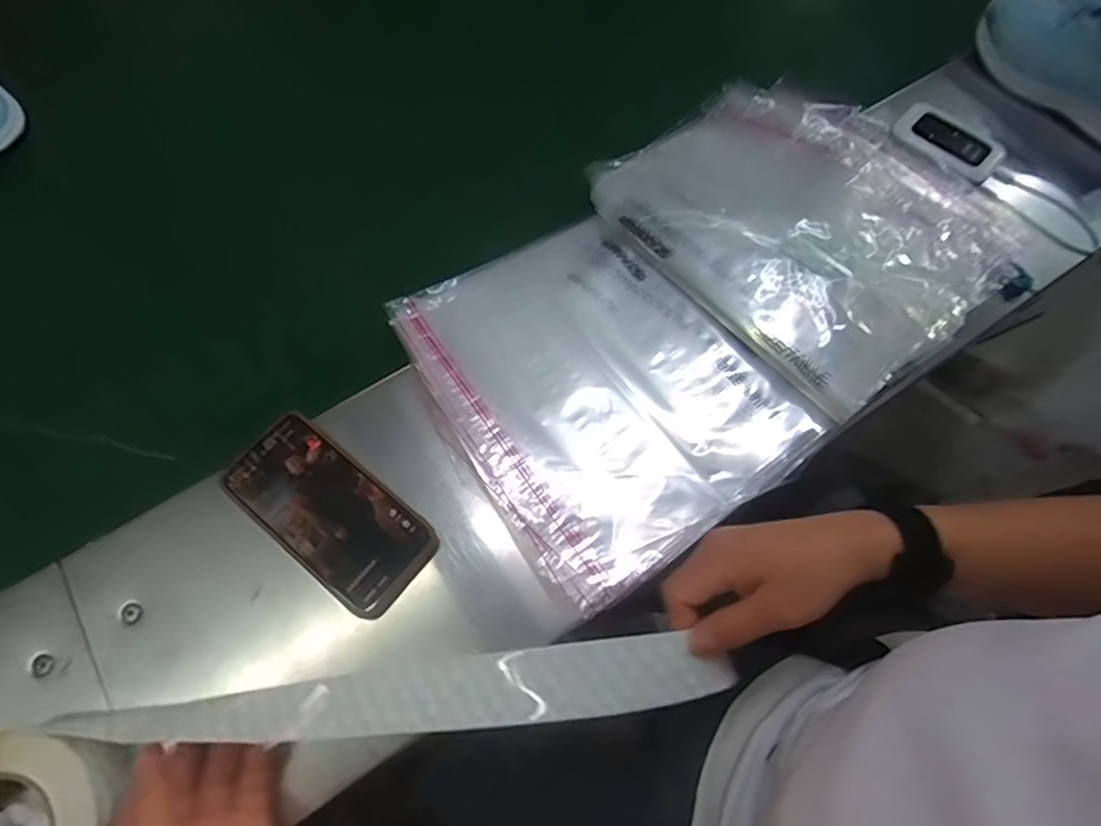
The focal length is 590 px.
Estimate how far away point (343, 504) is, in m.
0.42
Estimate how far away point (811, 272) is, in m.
0.49
